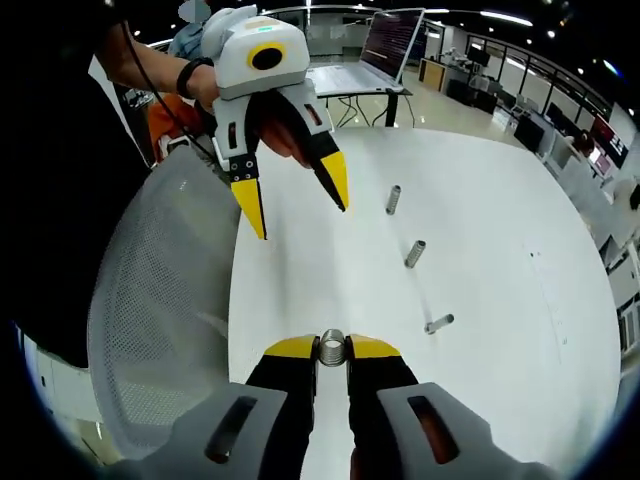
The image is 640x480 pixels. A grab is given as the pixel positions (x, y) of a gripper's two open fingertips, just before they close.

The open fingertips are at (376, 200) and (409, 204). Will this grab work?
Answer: Yes

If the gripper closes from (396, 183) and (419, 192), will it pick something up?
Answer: No

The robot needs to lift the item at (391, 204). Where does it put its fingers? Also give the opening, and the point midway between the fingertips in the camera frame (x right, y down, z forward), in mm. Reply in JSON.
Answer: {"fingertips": [[382, 201], [403, 201]], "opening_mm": 35, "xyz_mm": [106, -71, 333]}

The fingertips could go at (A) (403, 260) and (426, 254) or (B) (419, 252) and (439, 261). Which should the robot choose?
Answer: A

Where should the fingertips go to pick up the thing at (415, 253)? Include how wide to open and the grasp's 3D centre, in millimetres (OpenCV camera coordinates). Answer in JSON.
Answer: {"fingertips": [[406, 244], [420, 267]], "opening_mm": 39, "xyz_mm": [117, 16, 276]}

